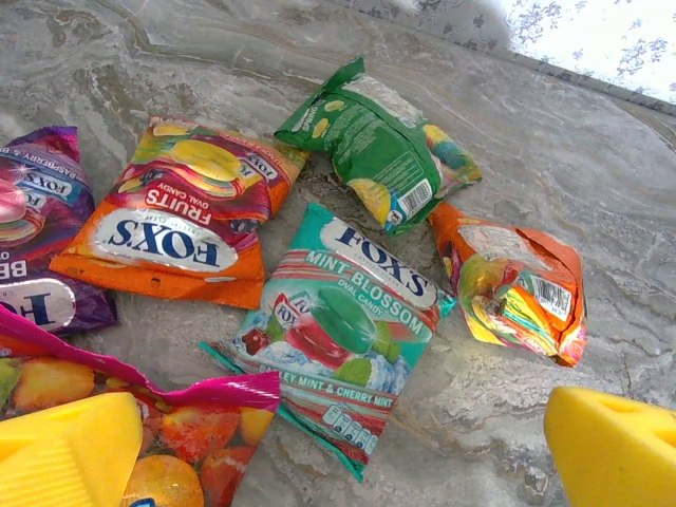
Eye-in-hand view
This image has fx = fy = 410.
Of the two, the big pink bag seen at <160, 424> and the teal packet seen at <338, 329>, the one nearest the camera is the big pink bag.
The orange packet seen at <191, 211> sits 29cm from the camera.
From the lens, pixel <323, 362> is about 25cm away.
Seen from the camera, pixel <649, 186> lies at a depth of 41cm.
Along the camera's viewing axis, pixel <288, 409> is 26cm out.
